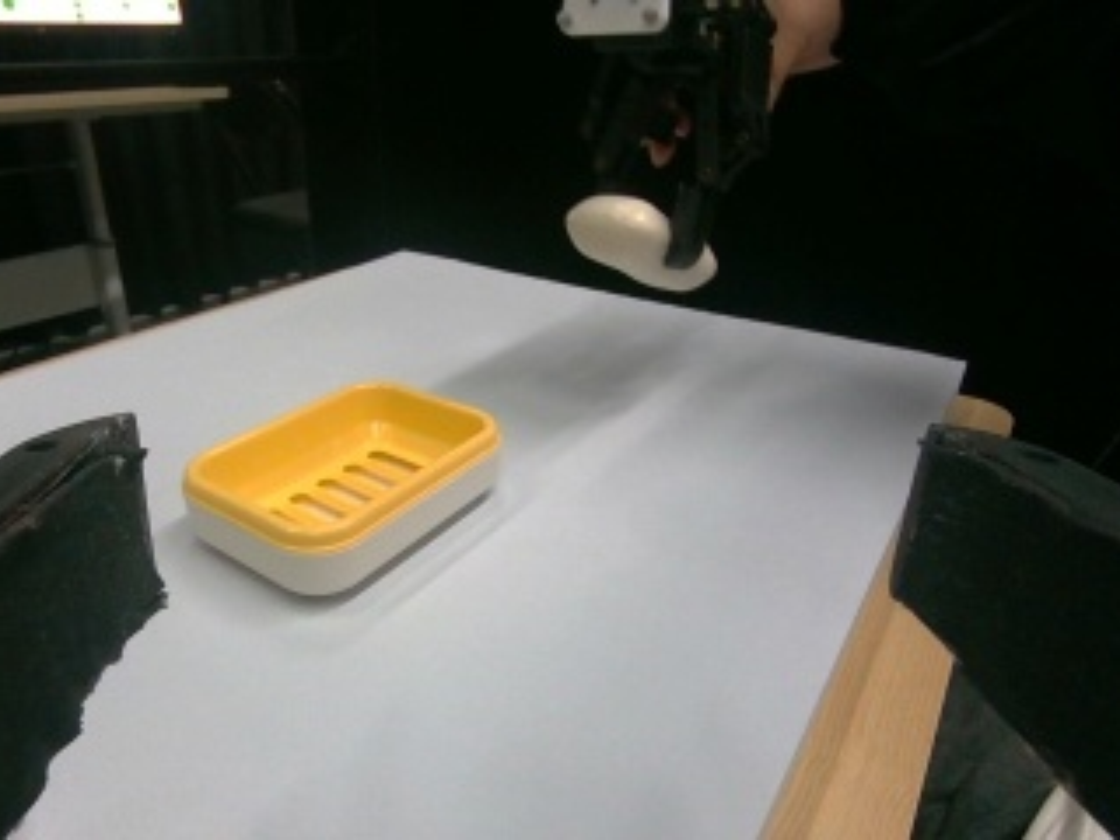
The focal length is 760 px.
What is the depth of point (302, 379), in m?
0.501
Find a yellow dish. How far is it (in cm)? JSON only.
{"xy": [344, 481], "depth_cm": 36.4}
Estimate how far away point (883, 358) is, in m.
0.534
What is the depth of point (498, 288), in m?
0.684
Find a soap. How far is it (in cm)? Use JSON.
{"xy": [642, 243], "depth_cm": 37.2}
